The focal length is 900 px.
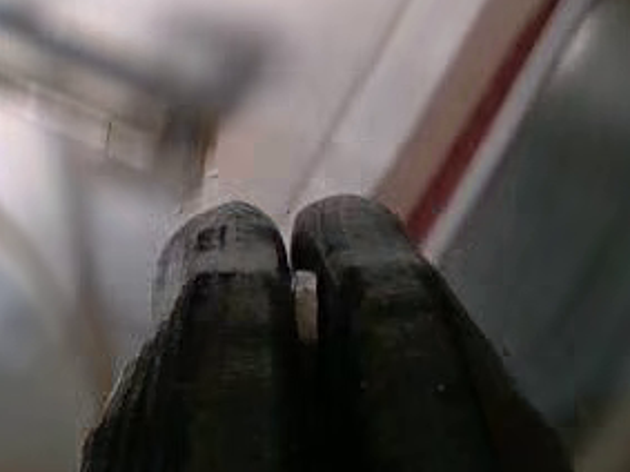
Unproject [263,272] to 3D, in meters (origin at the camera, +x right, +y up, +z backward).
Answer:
(-0.005, -0.003, -0.080)

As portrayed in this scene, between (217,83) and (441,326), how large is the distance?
0.418 metres

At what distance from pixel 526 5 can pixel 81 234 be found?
0.888 ft

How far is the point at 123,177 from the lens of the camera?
1.622 feet

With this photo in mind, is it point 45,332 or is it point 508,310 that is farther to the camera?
point 45,332

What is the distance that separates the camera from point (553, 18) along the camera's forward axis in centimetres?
37.6

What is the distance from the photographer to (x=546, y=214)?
0.410 m

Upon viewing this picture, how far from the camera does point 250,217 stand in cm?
9.6

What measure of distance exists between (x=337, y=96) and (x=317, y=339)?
1.355 feet

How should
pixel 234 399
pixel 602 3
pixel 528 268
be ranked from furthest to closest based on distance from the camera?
pixel 528 268 > pixel 602 3 > pixel 234 399

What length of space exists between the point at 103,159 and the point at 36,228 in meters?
0.059

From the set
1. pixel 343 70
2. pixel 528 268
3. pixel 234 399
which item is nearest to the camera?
pixel 234 399

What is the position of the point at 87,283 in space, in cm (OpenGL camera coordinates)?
(-13.4, -2.8, -51.7)

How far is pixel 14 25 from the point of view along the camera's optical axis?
0.456 m

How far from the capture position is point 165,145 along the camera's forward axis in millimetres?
483

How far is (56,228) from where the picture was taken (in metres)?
0.504

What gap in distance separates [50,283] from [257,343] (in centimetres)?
47.2

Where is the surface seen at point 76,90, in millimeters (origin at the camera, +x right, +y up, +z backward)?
(-127, 78, -462)

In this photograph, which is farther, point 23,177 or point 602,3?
point 23,177

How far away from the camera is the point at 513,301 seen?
428mm

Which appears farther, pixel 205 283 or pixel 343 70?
pixel 343 70

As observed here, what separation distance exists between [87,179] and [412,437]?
45.3 cm

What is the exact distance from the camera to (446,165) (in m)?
0.428
